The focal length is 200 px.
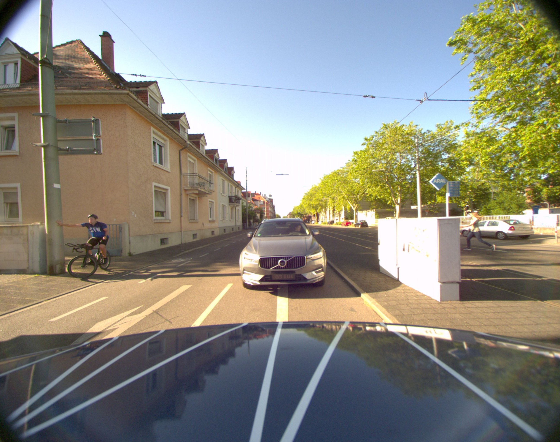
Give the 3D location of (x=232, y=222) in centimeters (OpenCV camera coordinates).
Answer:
(-695, -11, 2822)

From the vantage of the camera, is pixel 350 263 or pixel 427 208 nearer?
pixel 350 263

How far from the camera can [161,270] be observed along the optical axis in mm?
7460

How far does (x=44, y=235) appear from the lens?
18.8ft

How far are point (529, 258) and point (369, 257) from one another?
5516mm

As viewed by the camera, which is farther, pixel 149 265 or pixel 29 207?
pixel 29 207

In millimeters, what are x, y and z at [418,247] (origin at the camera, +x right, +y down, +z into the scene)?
(2549, 455, 3660)

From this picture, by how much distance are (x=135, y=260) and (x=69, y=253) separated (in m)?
3.44

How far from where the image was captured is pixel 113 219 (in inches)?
364

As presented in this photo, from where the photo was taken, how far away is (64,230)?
6.02m

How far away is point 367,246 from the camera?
10.9 metres

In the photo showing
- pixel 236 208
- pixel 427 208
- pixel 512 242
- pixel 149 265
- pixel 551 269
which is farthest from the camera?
pixel 427 208

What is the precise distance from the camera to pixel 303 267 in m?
3.80

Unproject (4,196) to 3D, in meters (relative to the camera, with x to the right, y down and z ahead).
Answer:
(-13.28, -1.27, 9.44)

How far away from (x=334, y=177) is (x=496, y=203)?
27390 mm

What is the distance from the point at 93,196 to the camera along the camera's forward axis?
30.3 ft

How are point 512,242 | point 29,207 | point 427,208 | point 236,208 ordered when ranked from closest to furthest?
1. point 29,207
2. point 512,242
3. point 236,208
4. point 427,208

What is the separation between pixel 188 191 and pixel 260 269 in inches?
520

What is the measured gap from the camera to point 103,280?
6.14m

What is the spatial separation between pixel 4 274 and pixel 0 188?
681cm

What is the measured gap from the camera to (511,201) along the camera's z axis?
20.2 metres

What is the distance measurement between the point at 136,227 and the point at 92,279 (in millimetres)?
4136
